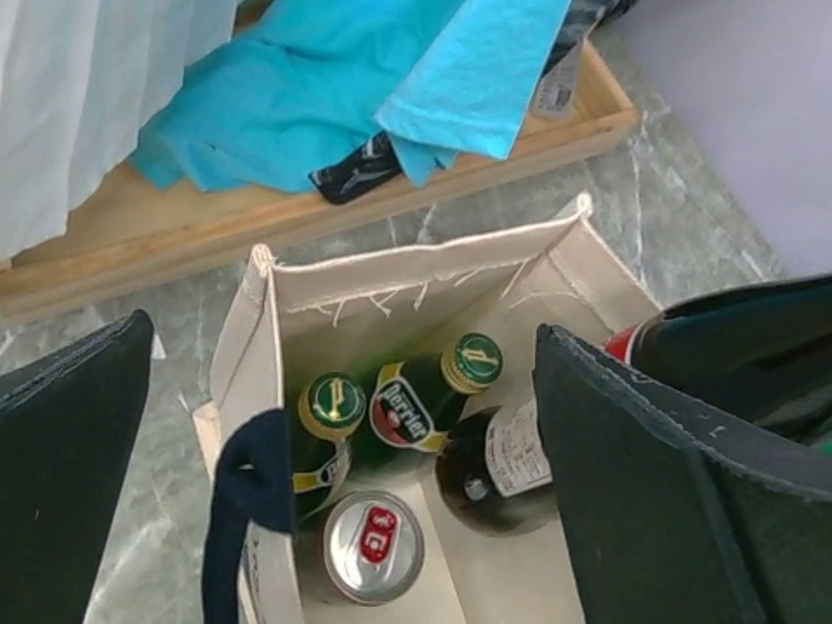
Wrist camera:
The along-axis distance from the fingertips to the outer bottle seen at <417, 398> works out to 8.8 centimetres.
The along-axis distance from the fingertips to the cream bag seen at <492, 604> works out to 2.2 centimetres.
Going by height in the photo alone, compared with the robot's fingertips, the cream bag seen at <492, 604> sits lower.
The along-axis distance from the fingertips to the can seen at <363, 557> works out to 1.3 centimetres.
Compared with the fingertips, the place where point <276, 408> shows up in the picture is lower.
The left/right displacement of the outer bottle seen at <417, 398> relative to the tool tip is 3.1 centimetres to the right.
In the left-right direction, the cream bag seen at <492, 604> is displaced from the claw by 8.4 centimetres to the right.
